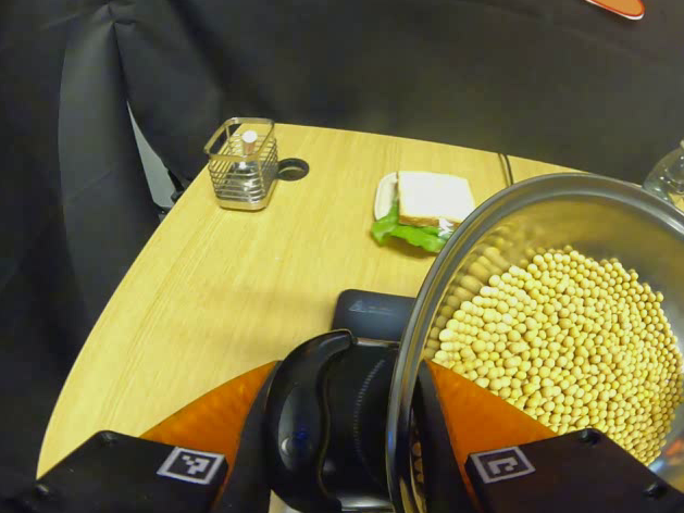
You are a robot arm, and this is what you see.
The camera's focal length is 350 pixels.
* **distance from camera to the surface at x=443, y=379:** 4.7 inches
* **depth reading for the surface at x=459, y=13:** 14.3 inches
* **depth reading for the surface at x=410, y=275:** 14.5 inches
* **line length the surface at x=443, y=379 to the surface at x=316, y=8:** 22.0 inches
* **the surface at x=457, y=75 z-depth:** 18.0 inches
